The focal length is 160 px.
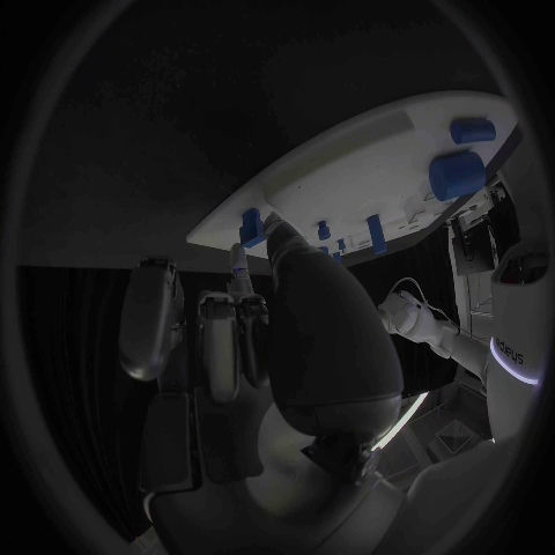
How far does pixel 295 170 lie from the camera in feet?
0.31

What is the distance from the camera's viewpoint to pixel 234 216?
0.474ft

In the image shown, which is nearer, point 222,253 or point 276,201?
point 276,201

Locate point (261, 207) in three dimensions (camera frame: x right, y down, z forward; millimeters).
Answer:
(-11, -52, 139)

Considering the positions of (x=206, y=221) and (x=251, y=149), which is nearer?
(x=251, y=149)

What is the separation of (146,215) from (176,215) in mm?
30

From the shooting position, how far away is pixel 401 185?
108 millimetres

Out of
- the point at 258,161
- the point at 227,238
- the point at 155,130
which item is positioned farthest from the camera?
the point at 227,238

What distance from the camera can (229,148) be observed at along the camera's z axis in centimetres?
8.5

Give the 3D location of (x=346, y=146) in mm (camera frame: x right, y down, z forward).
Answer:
(44, -64, 77)

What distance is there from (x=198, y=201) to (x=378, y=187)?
0.16 meters

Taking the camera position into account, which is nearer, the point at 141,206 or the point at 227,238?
the point at 141,206

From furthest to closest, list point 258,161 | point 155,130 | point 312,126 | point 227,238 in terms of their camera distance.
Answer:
point 227,238
point 258,161
point 312,126
point 155,130

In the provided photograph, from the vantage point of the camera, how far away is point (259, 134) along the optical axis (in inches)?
3.17

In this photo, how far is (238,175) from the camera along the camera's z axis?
108mm

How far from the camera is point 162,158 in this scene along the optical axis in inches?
2.90

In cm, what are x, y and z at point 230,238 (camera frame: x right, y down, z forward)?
(-5.4, -3.8, 18.9)

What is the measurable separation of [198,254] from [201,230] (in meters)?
0.09

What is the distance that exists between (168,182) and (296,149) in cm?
9.5

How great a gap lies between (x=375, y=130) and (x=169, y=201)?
159 millimetres

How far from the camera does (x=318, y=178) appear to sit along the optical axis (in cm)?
9.4

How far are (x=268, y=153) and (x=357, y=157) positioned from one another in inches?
2.33

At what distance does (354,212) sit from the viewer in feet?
0.48
